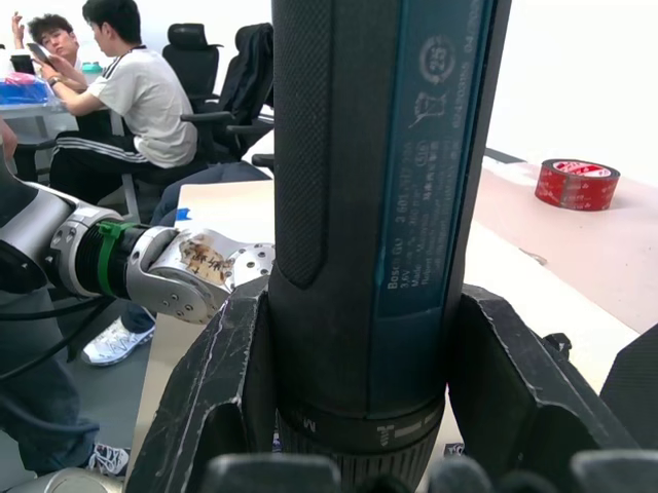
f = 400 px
Estimate the camera's range to the surface at (65, 262). In cm, please. Roughly is fine. -> Approximately 29 cm
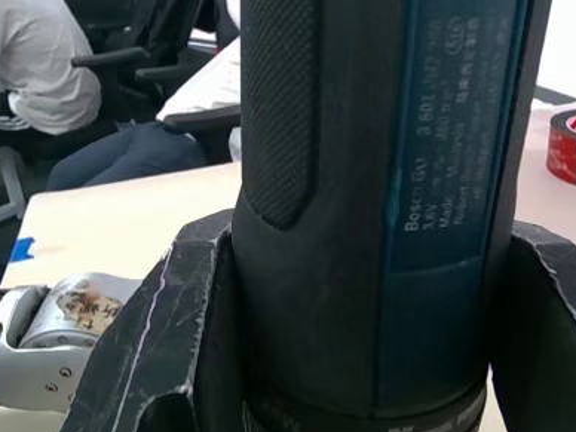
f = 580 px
Estimate the camera's range to the surface at (61, 370). In cm, please. Roughly is fine. -> Approximately 28 cm
